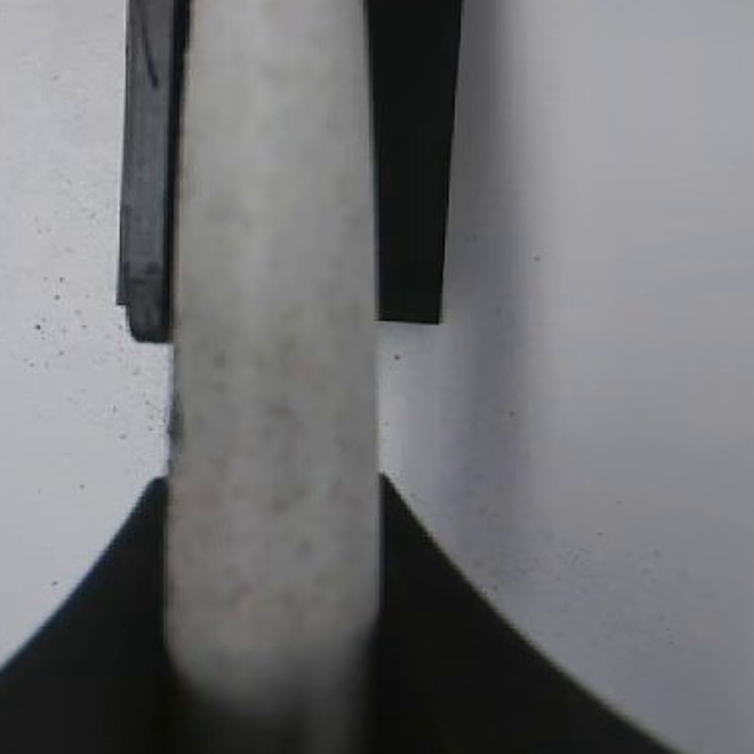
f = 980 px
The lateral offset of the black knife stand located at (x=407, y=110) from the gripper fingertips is 3cm right.
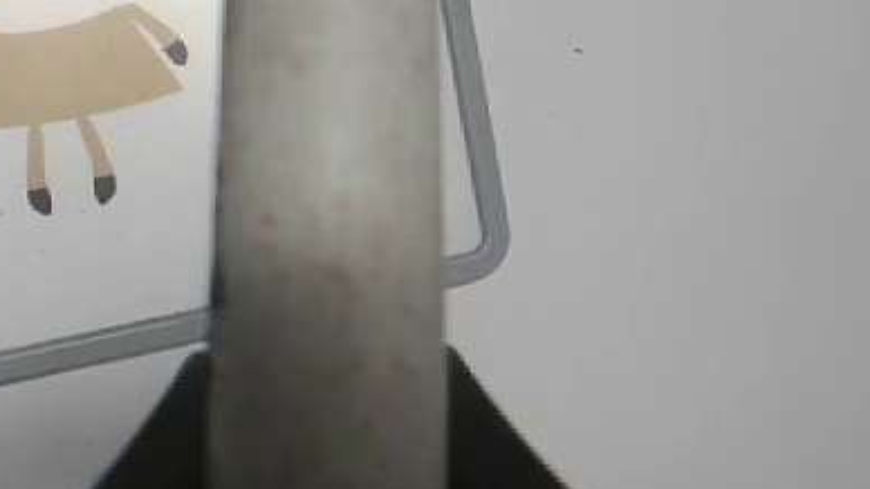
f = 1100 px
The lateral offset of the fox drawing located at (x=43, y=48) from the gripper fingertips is 7cm left.
